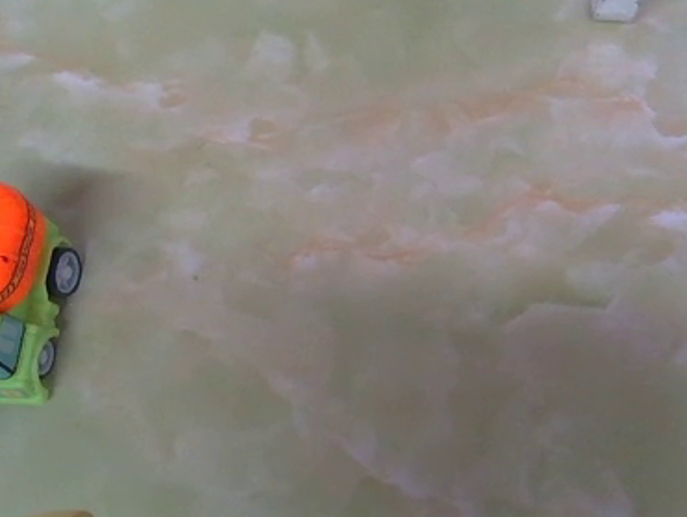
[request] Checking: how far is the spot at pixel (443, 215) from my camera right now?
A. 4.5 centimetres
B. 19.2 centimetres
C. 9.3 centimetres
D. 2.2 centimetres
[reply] B.
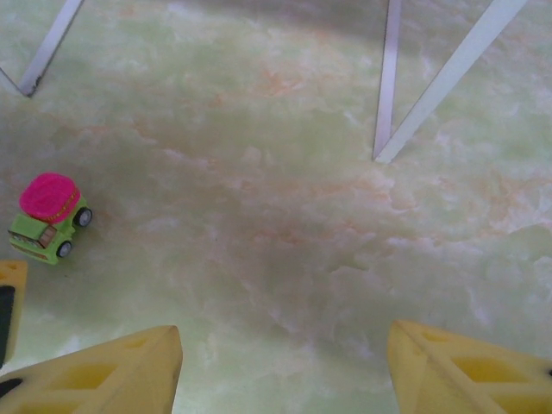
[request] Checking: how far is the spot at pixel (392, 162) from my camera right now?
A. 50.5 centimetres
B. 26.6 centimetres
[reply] B.
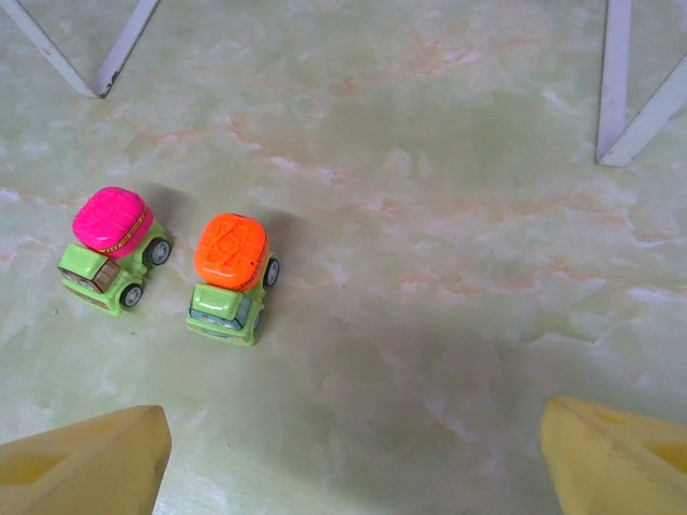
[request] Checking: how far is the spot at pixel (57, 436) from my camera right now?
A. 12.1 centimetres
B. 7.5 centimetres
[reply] B.
